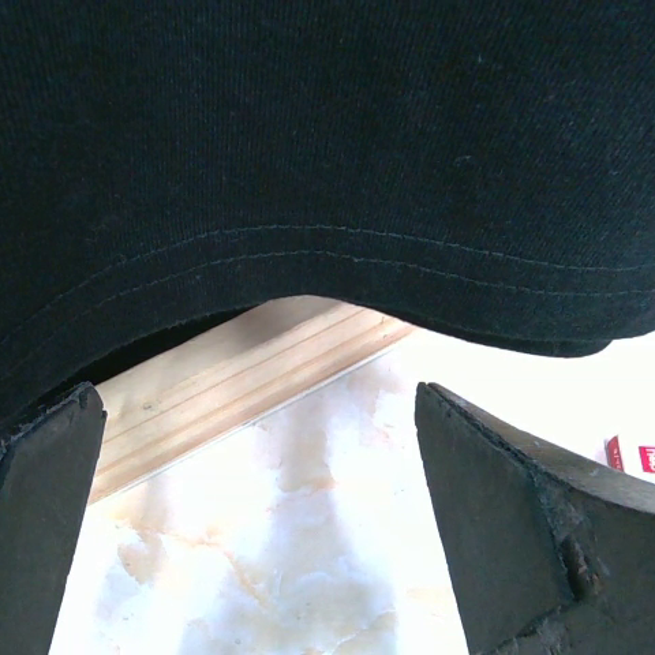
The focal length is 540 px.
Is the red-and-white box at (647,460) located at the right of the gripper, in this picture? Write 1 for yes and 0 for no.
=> 1
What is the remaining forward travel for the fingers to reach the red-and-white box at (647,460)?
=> The red-and-white box at (647,460) is 0.6 centimeters ahead.
